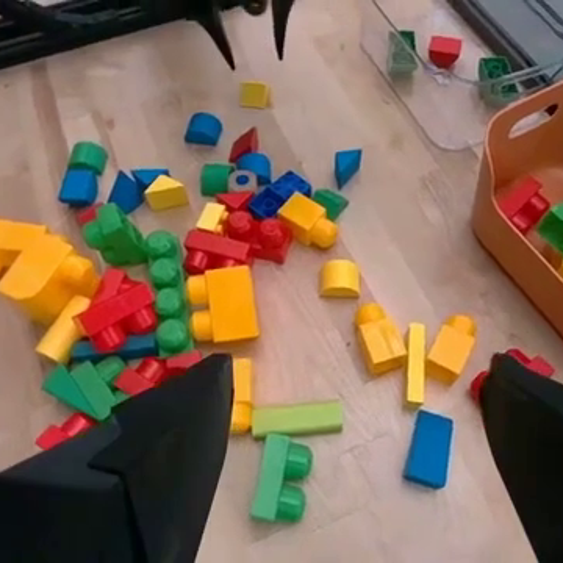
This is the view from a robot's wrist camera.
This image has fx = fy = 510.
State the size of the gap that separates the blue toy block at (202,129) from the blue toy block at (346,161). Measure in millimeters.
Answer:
138
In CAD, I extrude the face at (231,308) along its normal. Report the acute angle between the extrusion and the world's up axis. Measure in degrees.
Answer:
8
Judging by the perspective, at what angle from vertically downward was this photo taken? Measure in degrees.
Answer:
28
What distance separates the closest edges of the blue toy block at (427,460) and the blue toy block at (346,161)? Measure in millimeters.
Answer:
245
